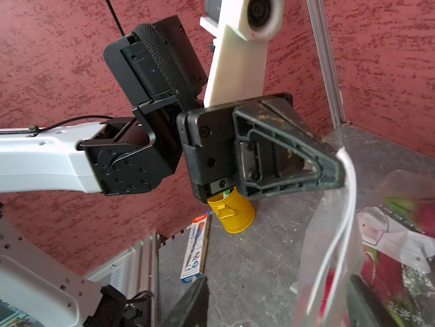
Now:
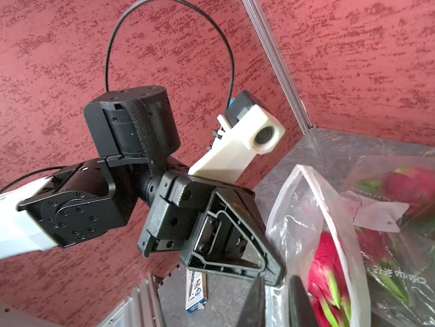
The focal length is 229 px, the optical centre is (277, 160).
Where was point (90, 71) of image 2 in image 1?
[126, 15]
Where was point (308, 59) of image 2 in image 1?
[358, 47]
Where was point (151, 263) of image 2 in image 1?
[157, 221]
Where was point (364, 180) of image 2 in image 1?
[395, 198]
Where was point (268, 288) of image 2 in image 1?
moved
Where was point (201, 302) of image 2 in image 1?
[195, 276]
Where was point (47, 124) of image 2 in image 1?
[77, 63]
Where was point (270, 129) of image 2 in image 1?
moved
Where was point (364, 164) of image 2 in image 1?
[398, 180]
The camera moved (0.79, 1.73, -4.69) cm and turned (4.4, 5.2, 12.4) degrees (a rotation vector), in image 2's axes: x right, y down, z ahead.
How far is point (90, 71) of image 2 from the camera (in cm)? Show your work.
Same point in image 1: (126, 15)
Lens distortion: small, but non-square pixels can throw off triangulation
Depth: about 53.7 cm
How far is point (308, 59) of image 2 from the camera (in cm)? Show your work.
Same point in image 1: (358, 47)
Lens distortion: small, but non-square pixels can throw off triangulation
Depth: about 70.5 cm
